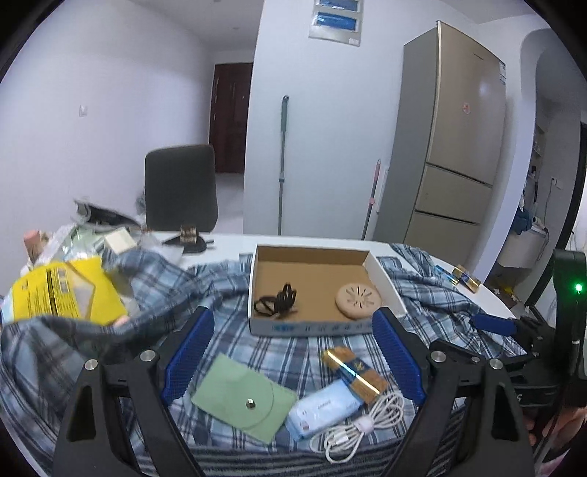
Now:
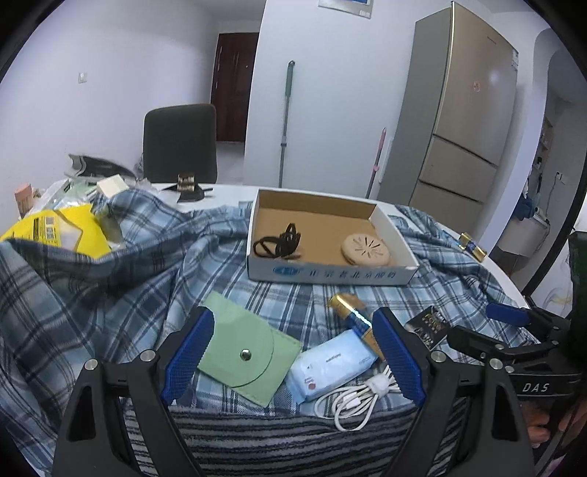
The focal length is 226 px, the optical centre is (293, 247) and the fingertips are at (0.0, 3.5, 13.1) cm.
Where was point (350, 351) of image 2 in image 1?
[339, 399]
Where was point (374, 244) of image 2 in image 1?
[366, 293]
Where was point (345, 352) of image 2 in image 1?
[334, 399]
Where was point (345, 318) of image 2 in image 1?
[335, 370]
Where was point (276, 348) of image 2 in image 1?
[275, 399]
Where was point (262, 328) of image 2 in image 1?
[264, 384]
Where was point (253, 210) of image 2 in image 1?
[253, 270]
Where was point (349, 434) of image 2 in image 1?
[336, 465]
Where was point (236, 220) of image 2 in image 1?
[238, 276]
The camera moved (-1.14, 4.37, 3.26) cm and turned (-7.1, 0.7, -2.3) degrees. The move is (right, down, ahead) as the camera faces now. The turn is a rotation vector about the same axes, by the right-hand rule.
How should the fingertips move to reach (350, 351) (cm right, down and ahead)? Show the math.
Same point in image 1: (339, 399)
Lens distortion: too large to triangulate
Depth by eye ≈ 18.6 cm
Right of the camera ≈ 5.3 cm
Down from the camera ≈ 9.5 cm
Offset = (right, down, depth) - fingertips = (5.3, 9.5, 18.6) - (0.0, 3.5, 13.1) = (5.3, 6.0, 5.5) cm
Between the fingers? no
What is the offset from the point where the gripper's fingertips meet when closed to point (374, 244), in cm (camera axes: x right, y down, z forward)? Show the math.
Same point in image 1: (366, 293)
Lens distortion: too large to triangulate
Depth by eye ≈ 35.3 cm
Right of the camera ≈ 13.2 cm
Down from the camera ≈ -0.4 cm
Offset = (right, down, depth) - fingertips = (13.2, -0.4, 35.3) - (0.0, 3.5, 13.1) = (13.2, -3.9, 22.2) cm
Between the fingers? no
